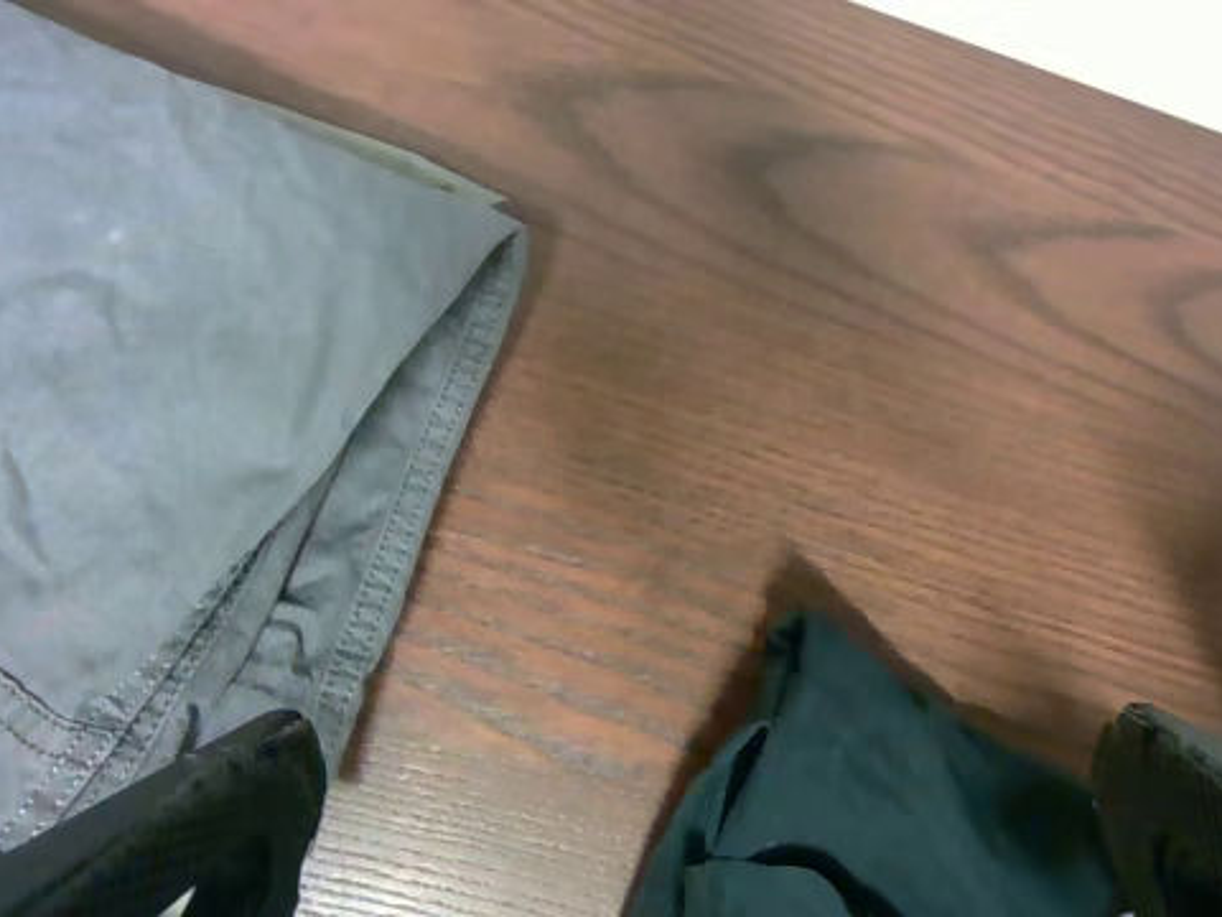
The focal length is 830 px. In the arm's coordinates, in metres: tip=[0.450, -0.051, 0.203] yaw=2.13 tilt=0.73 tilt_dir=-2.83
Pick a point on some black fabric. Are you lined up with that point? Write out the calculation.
Black fabric: pixel (861, 811)
Spot straight below the gripper: (582, 693)
Offset right in the picture ≈ 0.102 m
Offset up in the picture ≈ -0.040 m
Picture right, in the arm's axes = (cos(yaw), sin(yaw)) = (cos(2.13), sin(2.13)) = (-0.531, 0.848)
Picture up, in the arm's axes = (-sin(yaw), cos(yaw)) = (-0.848, -0.531)
Move = offset right · picture right + offset up · picture up = 0.102 · (-0.531, 0.848) + (-0.040) · (-0.848, -0.531) = (-0.020, 0.108) m
New position = tip + move = (0.450, -0.051) + (-0.020, 0.108) = (0.430, 0.057) m
Length of the move = √((-0.020)² + 0.108²) = 0.110 m
Lined up (within 0.02 m)? 0.110 ≥ 0.02, so no
